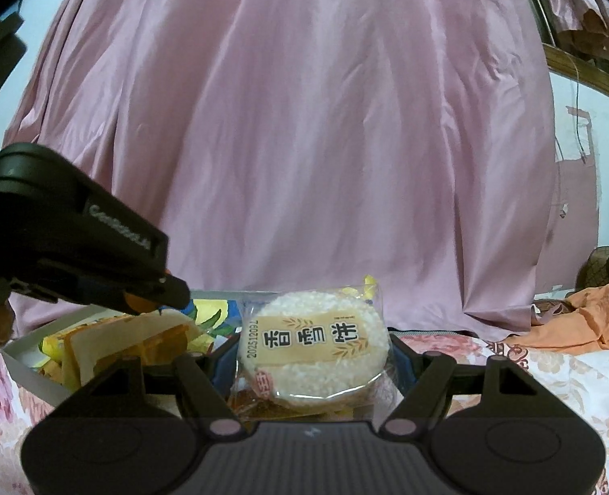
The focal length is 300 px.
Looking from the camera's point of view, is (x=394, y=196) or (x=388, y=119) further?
(x=394, y=196)

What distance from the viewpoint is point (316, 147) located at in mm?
409

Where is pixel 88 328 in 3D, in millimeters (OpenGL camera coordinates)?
(-160, -56, -173)

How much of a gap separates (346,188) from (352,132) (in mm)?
85

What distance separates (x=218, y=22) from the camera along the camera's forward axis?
446 mm

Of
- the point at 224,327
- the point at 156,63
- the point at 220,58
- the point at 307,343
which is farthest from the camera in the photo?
the point at 220,58

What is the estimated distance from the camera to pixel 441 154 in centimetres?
46.8

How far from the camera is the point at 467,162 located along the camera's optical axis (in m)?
0.443

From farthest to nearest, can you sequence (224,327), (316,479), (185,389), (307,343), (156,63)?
(156,63) → (224,327) → (307,343) → (185,389) → (316,479)

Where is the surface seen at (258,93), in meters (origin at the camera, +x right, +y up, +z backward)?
(-0.074, 0.244, -0.423)

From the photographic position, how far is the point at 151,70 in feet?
1.204

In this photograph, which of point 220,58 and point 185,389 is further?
point 220,58

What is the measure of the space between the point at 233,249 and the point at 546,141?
1.813ft

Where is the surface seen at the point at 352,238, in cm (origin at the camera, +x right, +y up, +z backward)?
(7.4, 1.4, -46.0)

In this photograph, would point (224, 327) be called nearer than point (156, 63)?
Yes

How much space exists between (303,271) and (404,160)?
0.768 ft

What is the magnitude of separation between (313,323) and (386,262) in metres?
0.367

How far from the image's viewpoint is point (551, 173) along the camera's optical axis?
1.198 feet

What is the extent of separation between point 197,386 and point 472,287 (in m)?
0.481

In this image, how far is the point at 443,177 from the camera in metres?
0.474

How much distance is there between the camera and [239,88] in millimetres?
452

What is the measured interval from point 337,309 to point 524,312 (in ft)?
1.166

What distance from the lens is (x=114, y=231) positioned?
78 mm
